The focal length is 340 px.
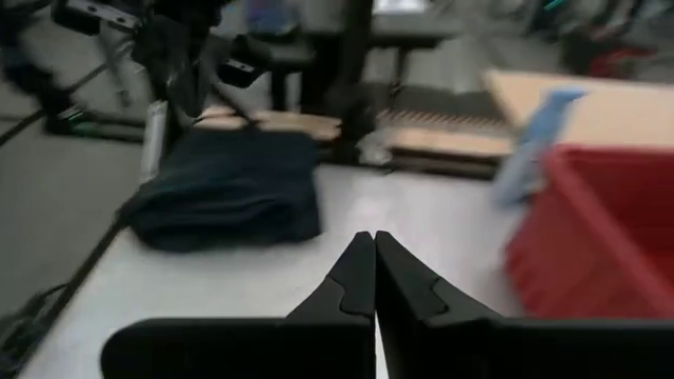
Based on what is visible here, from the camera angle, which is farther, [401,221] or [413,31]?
[413,31]

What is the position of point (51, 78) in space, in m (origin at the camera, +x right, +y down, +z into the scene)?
(-0.549, -0.213, 0.638)

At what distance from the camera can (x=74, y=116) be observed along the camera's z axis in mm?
703

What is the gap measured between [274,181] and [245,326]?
0.549 m

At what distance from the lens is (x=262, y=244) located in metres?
0.554

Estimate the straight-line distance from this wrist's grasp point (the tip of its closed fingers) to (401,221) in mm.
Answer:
520

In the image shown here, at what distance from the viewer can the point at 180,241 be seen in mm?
543

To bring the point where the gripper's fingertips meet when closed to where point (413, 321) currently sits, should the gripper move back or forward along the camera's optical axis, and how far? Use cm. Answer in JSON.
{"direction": "back", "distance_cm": 4.5}

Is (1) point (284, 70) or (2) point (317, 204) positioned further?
(1) point (284, 70)

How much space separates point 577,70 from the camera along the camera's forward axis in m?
3.615

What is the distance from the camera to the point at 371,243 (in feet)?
0.310

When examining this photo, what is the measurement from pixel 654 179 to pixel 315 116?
0.646 meters

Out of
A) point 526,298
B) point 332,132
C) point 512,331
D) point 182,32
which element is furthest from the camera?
point 332,132

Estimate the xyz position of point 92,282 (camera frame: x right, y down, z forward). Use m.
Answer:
(-0.352, 0.129, 0.477)

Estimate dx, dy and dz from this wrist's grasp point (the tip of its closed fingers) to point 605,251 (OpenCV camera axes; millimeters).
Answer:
(254, 42, 230)

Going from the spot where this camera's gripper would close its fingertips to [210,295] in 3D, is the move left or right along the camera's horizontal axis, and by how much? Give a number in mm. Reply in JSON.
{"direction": "left", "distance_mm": 197}

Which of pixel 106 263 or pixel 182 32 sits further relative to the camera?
pixel 106 263

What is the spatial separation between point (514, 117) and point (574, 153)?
19.81 inches

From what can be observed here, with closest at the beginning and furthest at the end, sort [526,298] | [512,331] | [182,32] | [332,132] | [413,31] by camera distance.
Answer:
[512,331], [182,32], [526,298], [332,132], [413,31]

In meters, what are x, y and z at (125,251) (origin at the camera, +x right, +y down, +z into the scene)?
(-0.332, 0.092, 0.522)

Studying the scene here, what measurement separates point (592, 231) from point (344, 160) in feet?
1.517

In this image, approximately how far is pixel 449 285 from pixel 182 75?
29.5 cm

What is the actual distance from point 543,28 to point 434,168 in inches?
183.19

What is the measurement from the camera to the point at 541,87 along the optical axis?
100.5 cm

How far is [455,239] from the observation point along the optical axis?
600 mm

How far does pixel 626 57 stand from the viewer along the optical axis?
3377 mm

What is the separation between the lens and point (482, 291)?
0.525 meters
